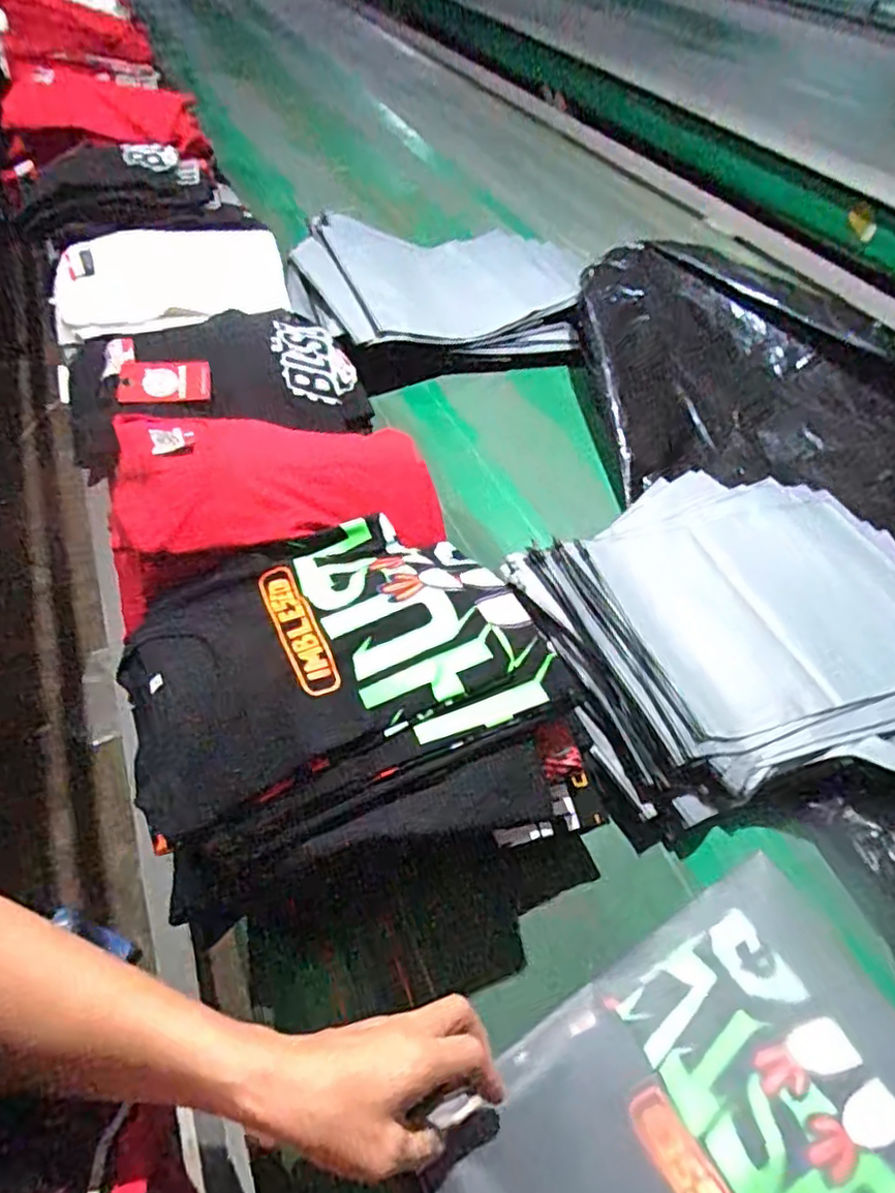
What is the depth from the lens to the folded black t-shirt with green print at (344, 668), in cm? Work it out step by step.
Edges: (137, 806), (539, 631)
Actual size across the view ≈ 33.9 cm
Size in the image = √((539 - 137)² + (806 - 631)²) = 438 px
Focal length ≈ 680 px
Depth = focal length · actual size / size in the image = 680 · 33.9 / 438 = 52.6 cm
